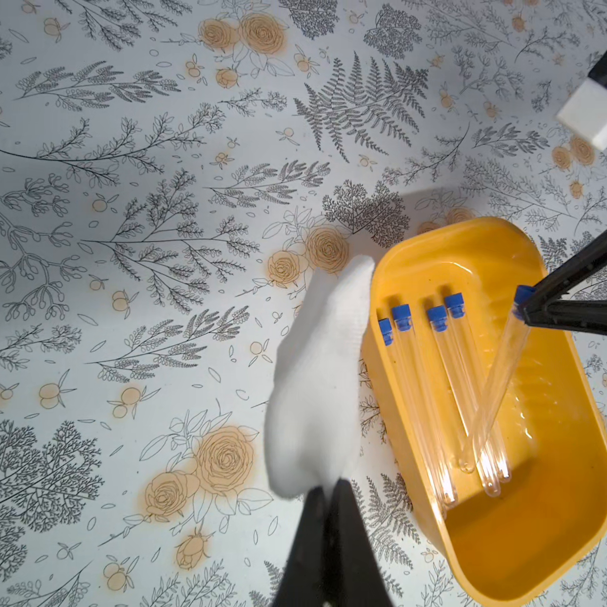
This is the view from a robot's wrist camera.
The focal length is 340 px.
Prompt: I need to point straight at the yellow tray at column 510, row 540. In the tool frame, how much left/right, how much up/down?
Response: Move 14.7 cm to the right and 19.1 cm down.

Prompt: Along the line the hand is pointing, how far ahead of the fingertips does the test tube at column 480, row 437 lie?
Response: About 15.6 cm, forward only.

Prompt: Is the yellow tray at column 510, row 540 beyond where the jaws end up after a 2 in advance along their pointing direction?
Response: yes

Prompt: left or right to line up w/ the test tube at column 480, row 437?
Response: It's right for the test tube at column 480, row 437.

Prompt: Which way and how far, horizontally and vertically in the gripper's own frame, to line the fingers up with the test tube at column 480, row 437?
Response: The alignment correction needed for the test tube at column 480, row 437 in the end effector's frame is 13.7 cm to the right and 14.8 cm down.

